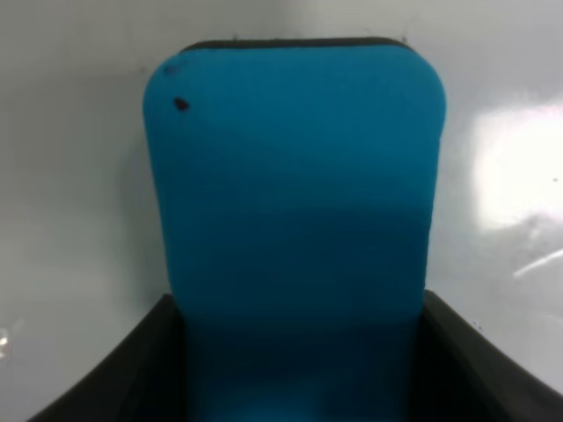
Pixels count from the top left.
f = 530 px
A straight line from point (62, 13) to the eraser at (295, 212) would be eighty-eight millimetres long.
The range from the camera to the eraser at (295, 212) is one hundred six millimetres.
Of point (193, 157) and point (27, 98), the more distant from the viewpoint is point (27, 98).
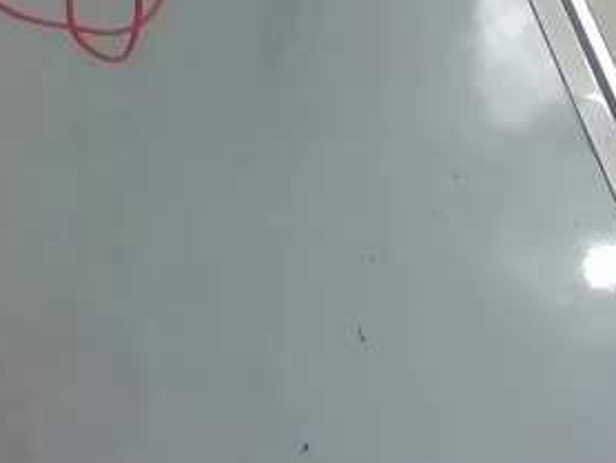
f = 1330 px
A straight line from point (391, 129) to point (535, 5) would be seventy-six millimetres long.
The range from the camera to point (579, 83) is four hundred forty-eight millimetres.
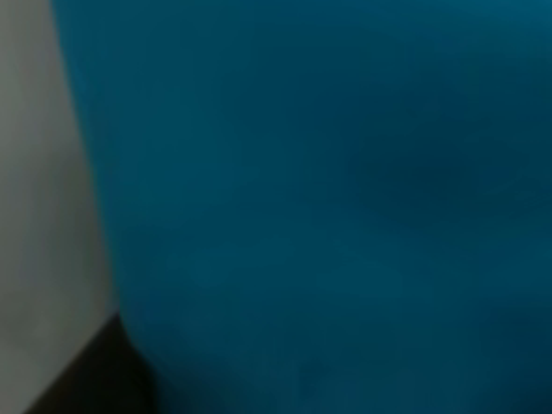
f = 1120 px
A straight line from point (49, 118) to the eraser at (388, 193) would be thirty-six millimetres long.
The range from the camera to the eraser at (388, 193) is one hundred seven millimetres.
